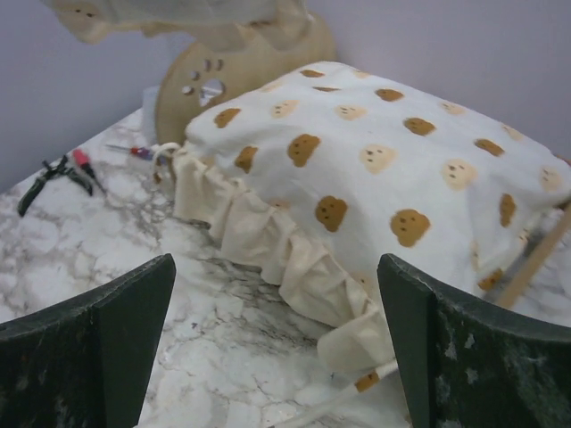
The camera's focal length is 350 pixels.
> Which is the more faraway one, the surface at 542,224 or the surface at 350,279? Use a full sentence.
Out of the surface at 542,224 and the surface at 350,279, the one further from the camera is the surface at 542,224.
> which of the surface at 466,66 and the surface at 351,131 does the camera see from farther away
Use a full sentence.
Depth comparison of the surface at 466,66 and the surface at 351,131: the farther is the surface at 466,66.
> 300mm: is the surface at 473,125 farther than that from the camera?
yes
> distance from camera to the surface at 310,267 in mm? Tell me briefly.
The surface at 310,267 sits 370mm from the camera.
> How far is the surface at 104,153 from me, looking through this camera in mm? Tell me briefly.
The surface at 104,153 lies at roughly 747mm from the camera.
